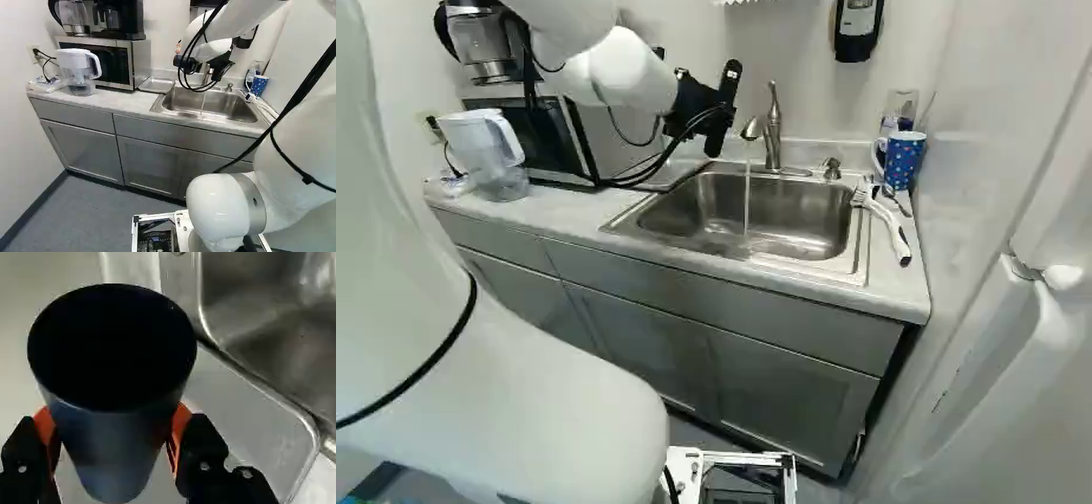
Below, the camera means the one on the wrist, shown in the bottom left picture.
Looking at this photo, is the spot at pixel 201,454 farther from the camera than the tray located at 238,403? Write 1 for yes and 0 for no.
0

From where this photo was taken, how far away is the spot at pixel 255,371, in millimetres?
365

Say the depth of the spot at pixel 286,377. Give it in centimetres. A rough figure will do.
36

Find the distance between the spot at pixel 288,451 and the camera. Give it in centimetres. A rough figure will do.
38

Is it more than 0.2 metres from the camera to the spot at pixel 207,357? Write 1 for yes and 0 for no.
1

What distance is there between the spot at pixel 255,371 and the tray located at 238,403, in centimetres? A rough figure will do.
8

